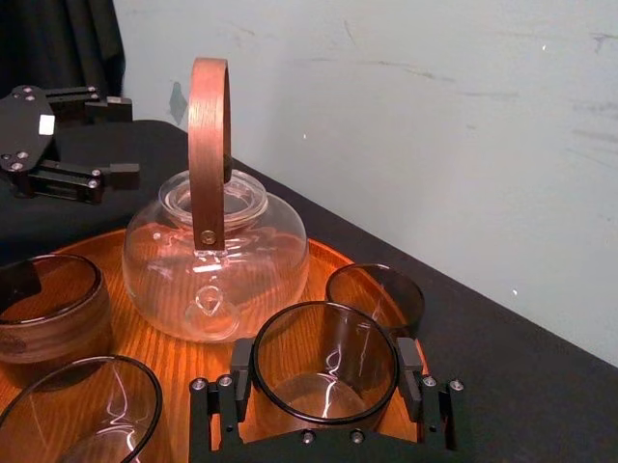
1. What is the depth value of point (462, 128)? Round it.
34 centimetres
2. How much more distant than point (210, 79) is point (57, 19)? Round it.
56 centimetres
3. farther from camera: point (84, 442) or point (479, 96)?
Point (479, 96)
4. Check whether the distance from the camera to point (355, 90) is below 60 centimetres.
Yep
